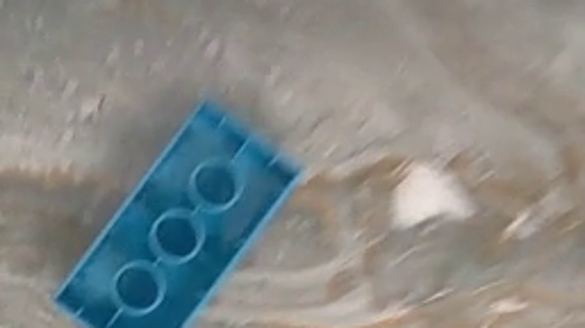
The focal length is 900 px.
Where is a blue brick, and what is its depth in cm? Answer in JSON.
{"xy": [219, 183], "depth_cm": 22.4}
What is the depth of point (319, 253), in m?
0.24
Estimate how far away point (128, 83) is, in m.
0.25
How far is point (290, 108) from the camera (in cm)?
24.7
